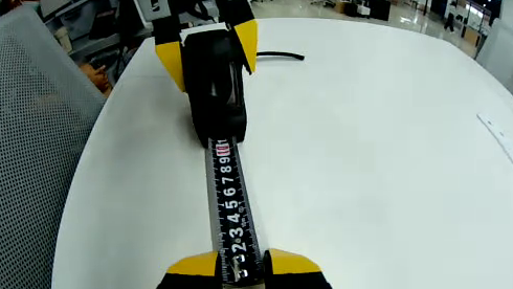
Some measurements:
the tape measure located at (x=240, y=252) z distance from camera (centimetres): 12
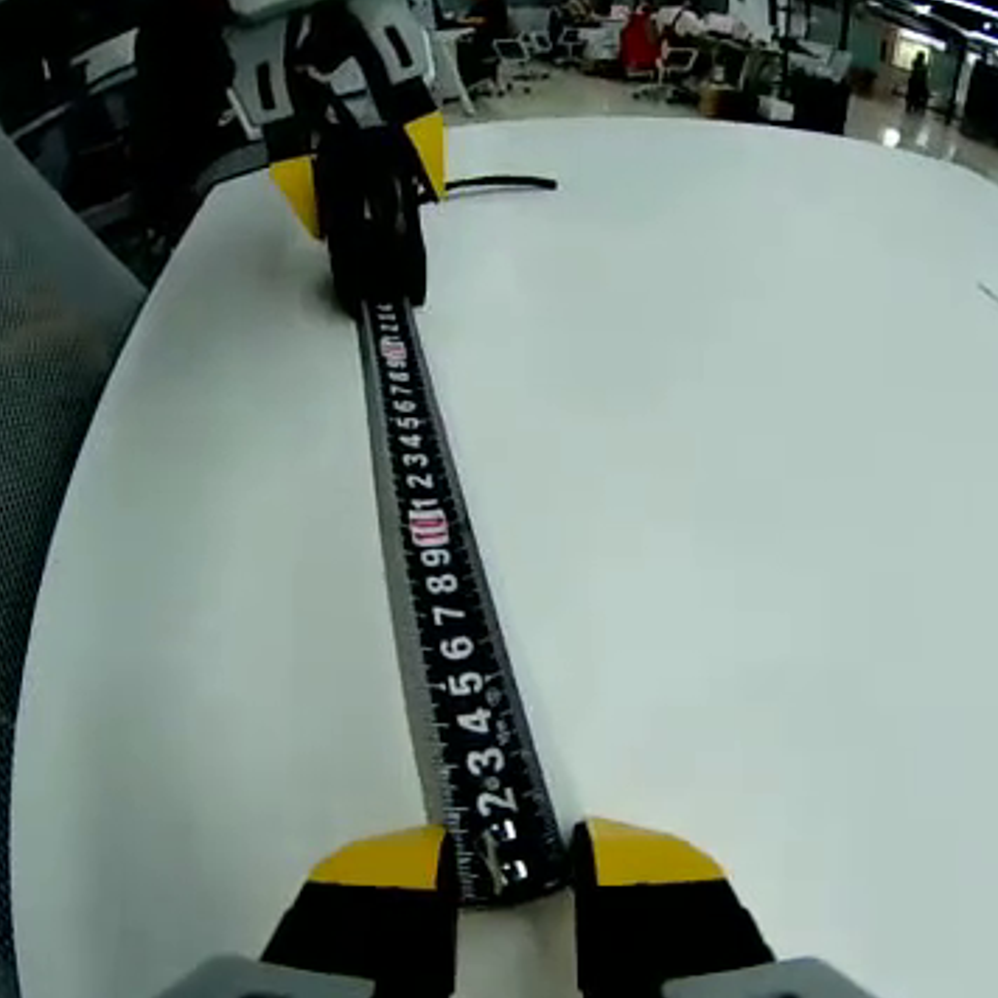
the tape measure located at (x=469, y=724) z distance from camera (centimetres): 13
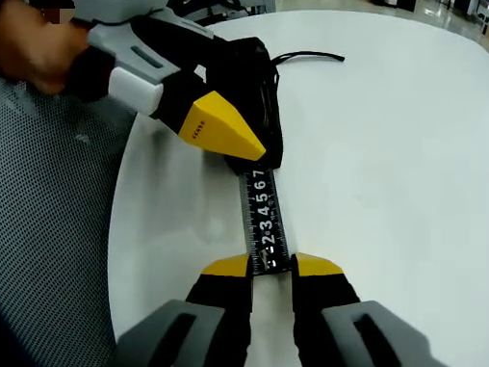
the black tape measure located at (x=269, y=253) z distance from camera (centimetres): 11
